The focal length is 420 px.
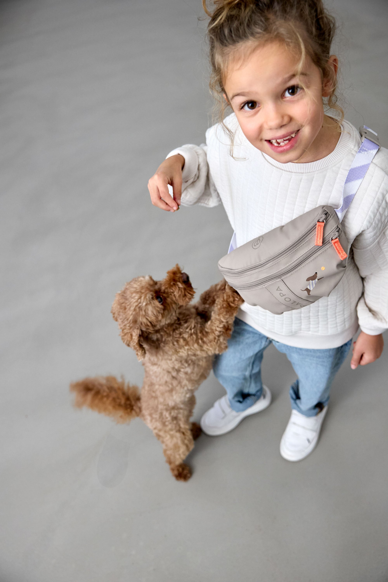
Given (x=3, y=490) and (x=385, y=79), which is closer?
(x=3, y=490)

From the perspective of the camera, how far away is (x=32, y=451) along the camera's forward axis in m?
1.55

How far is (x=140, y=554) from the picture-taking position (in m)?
1.32

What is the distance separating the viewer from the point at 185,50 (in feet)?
9.23

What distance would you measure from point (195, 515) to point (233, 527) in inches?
5.0

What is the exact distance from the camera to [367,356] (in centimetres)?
104

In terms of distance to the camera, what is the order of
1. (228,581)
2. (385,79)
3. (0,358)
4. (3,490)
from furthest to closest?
1. (385,79)
2. (0,358)
3. (3,490)
4. (228,581)

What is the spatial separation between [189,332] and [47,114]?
2169 mm

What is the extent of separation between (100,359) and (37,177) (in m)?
1.24

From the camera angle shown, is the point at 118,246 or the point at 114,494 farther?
the point at 118,246

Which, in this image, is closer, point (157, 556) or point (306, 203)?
point (306, 203)

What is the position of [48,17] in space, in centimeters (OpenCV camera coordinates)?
(-115, -218, 334)

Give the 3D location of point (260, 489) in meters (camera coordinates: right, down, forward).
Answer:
(0.22, 0.65, 1.37)

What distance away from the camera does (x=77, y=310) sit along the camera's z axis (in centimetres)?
185

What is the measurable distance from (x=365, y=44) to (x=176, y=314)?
235cm

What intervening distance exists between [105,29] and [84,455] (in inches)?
119

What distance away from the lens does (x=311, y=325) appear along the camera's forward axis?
3.26 ft

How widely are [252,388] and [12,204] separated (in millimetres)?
1673

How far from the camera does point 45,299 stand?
1918 millimetres

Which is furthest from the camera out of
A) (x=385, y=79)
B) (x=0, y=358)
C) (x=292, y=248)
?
(x=385, y=79)

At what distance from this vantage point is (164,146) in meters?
2.32

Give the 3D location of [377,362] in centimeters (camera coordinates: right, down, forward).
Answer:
(68, 26, 155)

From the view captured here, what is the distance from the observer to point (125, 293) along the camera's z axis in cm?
112
